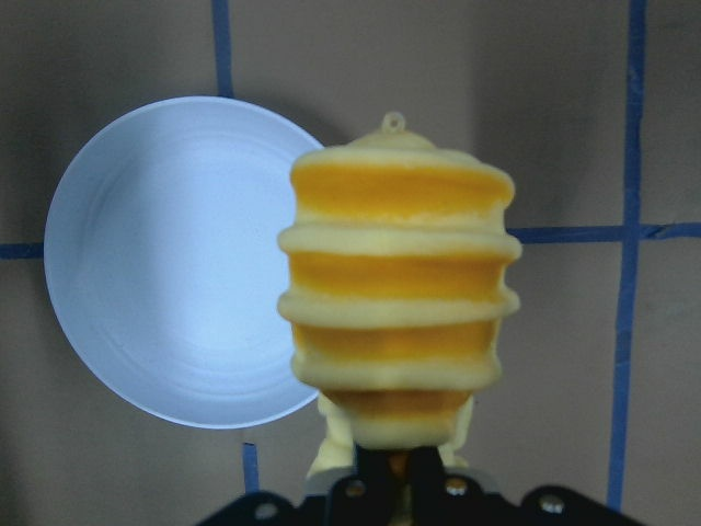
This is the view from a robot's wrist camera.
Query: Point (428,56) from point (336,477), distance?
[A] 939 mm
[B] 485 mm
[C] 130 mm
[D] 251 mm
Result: [D] 251 mm
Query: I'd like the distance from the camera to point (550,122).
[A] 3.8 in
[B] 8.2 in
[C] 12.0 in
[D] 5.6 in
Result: [C] 12.0 in
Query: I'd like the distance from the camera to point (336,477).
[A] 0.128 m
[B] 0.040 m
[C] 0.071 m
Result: [A] 0.128 m
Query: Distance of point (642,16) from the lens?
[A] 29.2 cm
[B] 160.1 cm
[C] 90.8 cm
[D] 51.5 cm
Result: [A] 29.2 cm
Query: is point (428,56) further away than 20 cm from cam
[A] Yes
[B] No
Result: [A] Yes
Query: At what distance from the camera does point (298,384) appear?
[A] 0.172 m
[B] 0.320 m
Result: [B] 0.320 m
